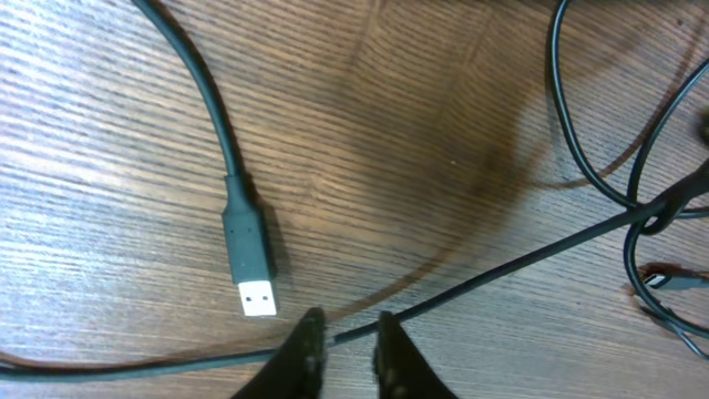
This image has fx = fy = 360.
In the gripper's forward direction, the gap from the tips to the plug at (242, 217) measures 3.2 cm.
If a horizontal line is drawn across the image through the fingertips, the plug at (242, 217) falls above it.
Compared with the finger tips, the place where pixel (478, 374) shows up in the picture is lower.
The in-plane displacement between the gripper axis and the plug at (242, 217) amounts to 3.6 cm to the left and 1.6 cm up.
